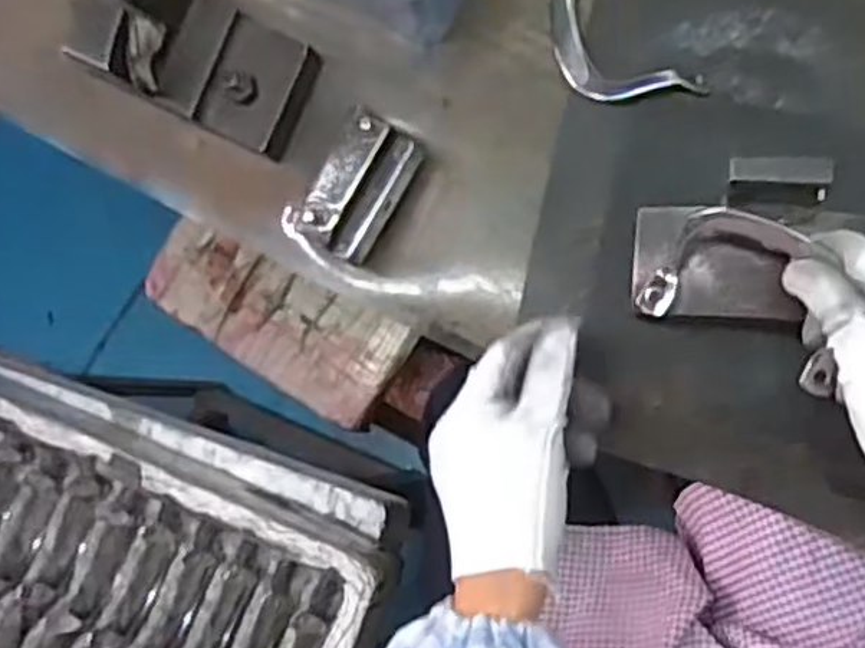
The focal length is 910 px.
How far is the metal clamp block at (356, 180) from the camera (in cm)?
47.7
